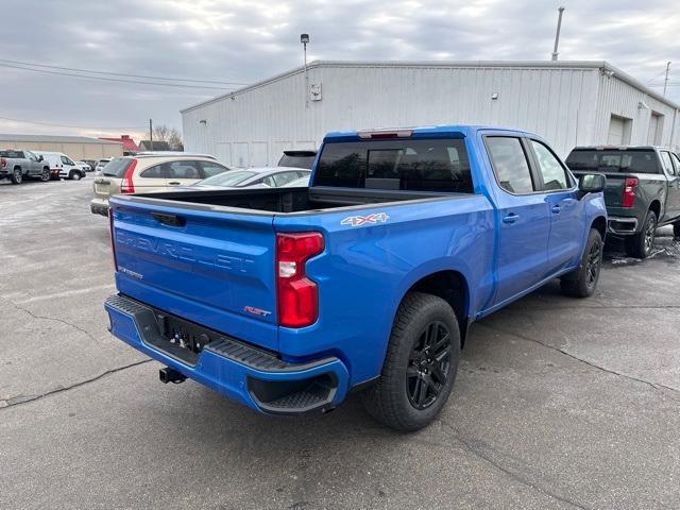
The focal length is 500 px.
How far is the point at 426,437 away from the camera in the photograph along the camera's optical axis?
10.5 ft

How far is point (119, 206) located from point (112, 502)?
5.85 feet

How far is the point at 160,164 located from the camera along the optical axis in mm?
10609

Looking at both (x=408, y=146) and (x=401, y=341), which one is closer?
(x=401, y=341)

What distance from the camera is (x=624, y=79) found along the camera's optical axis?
16.1 m

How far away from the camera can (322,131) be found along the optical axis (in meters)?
19.4

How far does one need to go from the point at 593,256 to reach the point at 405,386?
4.17 metres

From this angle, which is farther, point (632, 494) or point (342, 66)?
point (342, 66)

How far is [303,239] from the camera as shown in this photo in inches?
91.4

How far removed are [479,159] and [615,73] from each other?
1417cm

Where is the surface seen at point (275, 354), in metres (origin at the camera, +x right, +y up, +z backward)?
(-0.32, -0.49, -2.48)

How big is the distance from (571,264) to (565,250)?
1.57ft

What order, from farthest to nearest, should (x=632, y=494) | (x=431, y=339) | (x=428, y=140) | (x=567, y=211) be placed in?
1. (x=567, y=211)
2. (x=428, y=140)
3. (x=431, y=339)
4. (x=632, y=494)

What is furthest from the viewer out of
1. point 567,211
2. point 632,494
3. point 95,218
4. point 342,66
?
point 342,66

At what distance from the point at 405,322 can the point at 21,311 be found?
4833 mm

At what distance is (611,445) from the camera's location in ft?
10.1

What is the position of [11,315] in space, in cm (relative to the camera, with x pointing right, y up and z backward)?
(-366, -67, -557)

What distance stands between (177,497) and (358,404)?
4.70ft

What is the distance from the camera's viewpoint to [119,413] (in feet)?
11.5

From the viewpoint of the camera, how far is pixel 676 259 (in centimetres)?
888

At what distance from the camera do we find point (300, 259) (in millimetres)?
2330

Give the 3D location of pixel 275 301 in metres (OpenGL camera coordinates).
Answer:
(-0.30, -0.22, -2.38)

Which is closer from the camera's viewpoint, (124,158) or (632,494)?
(632,494)
